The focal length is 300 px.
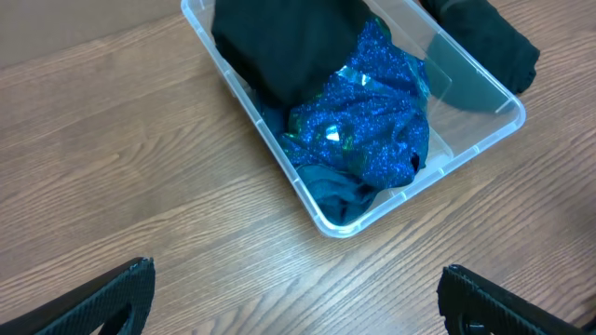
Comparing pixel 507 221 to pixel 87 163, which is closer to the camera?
pixel 507 221

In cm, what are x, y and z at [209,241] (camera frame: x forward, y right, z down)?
(41.3, -12.1, 10.0)

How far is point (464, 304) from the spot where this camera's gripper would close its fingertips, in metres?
0.048

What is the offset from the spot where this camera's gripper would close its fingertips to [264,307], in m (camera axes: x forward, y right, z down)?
(0.287, -0.043, 0.143)

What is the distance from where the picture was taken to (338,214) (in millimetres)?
339

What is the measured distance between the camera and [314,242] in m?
0.414

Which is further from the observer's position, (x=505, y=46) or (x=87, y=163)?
(x=505, y=46)

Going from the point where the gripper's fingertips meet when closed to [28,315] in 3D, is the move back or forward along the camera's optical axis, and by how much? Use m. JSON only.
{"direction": "back", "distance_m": 0.037}

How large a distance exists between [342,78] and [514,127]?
0.196 m

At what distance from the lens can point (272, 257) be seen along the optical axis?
406 mm

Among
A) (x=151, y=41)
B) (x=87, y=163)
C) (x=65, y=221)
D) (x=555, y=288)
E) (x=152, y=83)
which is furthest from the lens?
(x=151, y=41)

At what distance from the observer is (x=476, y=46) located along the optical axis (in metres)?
0.518

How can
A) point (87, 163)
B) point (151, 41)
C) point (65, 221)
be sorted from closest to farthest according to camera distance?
point (65, 221) < point (87, 163) < point (151, 41)

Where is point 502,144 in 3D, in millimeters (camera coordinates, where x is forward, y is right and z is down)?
(473, 321, -37)

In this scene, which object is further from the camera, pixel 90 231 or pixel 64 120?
pixel 64 120

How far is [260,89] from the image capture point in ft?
1.234

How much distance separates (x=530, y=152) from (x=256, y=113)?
43.2cm

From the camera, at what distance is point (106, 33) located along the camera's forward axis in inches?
21.88

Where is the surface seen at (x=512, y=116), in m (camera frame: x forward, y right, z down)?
(0.344, 0.246, -0.059)

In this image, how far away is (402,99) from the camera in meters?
0.369

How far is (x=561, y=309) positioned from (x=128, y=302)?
0.507 meters

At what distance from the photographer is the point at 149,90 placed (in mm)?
509

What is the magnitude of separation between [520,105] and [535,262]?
221 mm

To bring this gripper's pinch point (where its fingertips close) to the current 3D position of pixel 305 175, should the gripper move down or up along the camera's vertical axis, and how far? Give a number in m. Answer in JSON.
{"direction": "up", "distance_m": 0.026}

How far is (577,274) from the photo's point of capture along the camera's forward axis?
0.399 metres

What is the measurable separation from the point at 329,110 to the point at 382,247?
0.204 m

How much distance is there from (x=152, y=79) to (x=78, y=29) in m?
0.165
